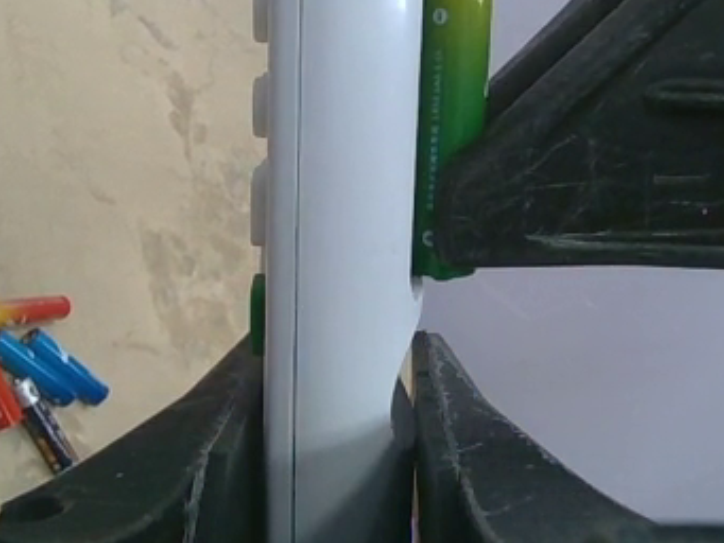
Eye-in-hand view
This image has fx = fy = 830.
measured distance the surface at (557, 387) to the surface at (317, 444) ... 73 cm
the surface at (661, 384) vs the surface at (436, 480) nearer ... the surface at (436, 480)
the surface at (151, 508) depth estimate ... 8 cm
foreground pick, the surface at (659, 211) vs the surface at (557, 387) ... the surface at (659, 211)
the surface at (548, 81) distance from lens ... 11 cm
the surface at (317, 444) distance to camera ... 10 cm
